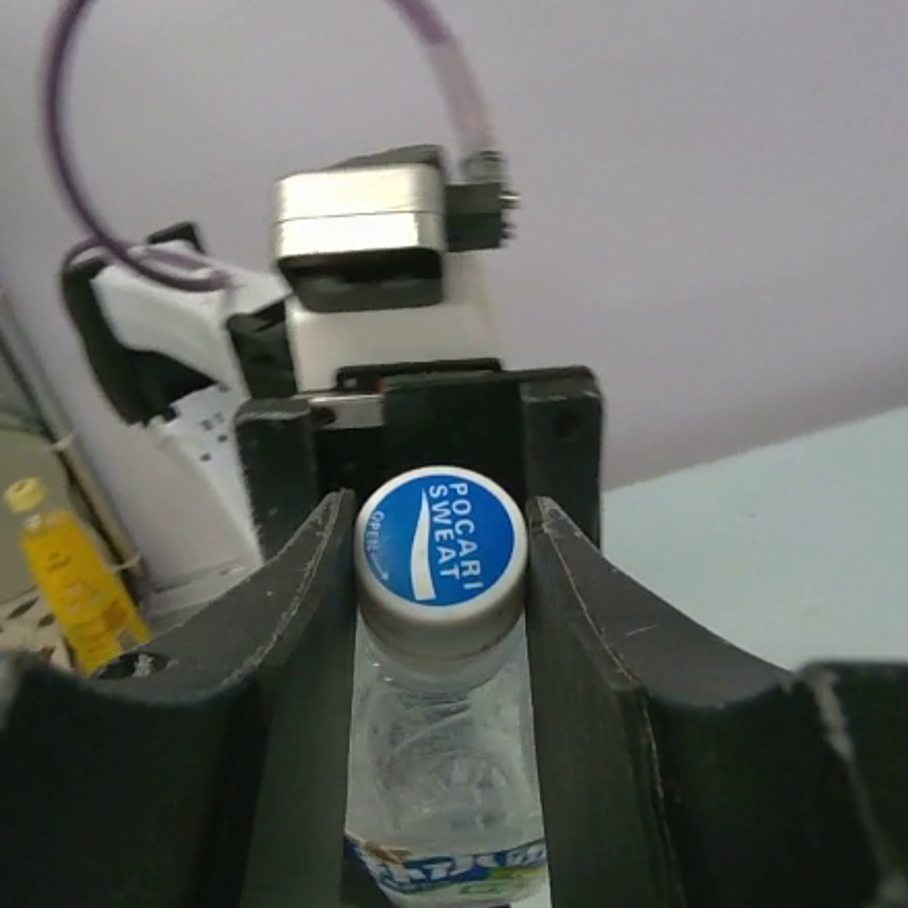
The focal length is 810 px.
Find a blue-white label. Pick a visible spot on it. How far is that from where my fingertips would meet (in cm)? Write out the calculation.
Where the fingertips would meet: pixel (445, 508), depth: about 14.9 cm
Blue-white label: pixel (439, 536), depth: about 12.8 cm
Ahead = object depth - fingertip depth = 12.8 - 14.9 = -2.1 cm
Right of the fingertips: about -0.1 cm
Down from the fingertips: about 0.2 cm
Distance = sqrt(ahead^2 + right^2 + down^2) = sqrt((-2.1)^2 + (-0.1)^2 + 0.2^2) = 2.1 cm
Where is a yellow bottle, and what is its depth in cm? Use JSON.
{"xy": [96, 613], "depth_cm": 79.0}
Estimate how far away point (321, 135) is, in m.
0.737
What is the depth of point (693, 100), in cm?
77.4
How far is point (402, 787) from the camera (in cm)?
15.7
